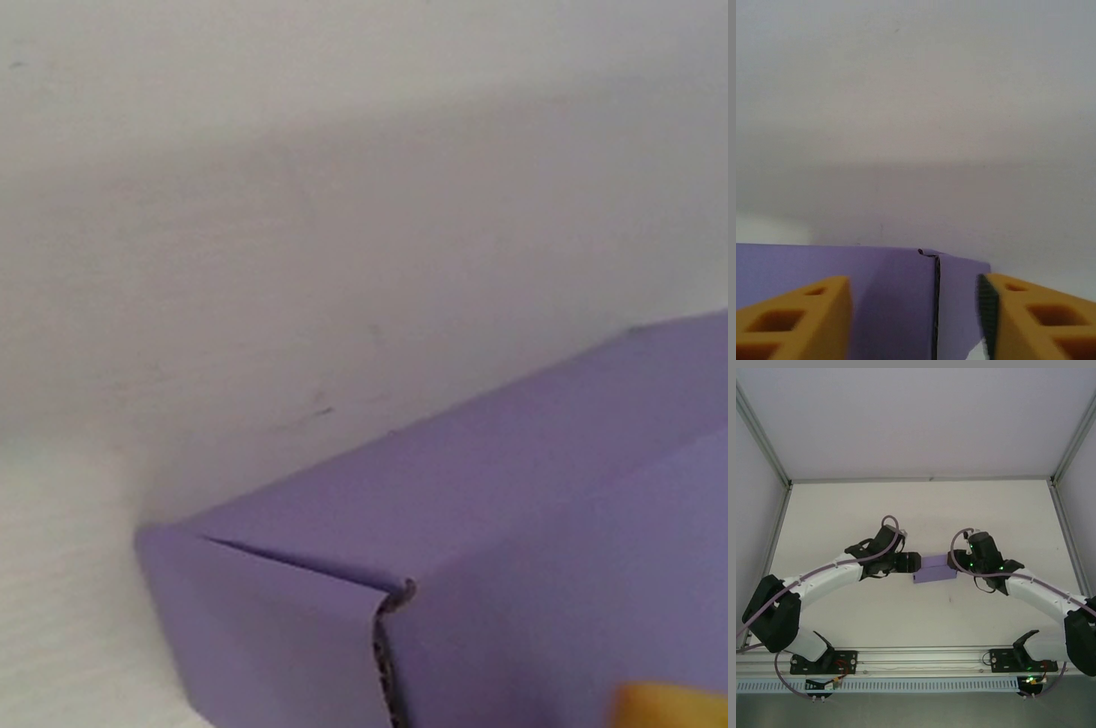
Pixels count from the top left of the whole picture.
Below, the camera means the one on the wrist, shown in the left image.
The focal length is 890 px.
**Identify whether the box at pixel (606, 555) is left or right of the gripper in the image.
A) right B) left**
A

